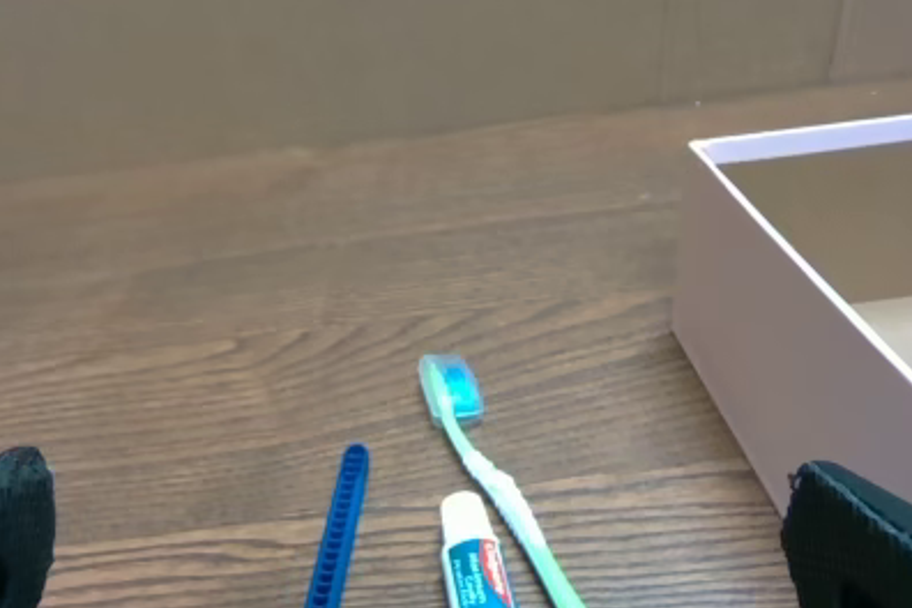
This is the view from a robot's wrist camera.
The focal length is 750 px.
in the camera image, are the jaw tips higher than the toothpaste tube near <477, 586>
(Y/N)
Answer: Y.
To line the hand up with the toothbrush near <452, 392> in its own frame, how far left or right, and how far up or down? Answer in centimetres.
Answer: 1.2 centimetres right / 14.0 centimetres down.
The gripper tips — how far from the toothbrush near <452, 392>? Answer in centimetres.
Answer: 23.9 centimetres.
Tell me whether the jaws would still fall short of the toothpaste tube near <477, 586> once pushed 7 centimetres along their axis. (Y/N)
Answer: Y.
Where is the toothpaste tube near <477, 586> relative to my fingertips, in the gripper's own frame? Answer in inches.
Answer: 0.7 inches right / 5.5 inches down / 3.7 inches forward.
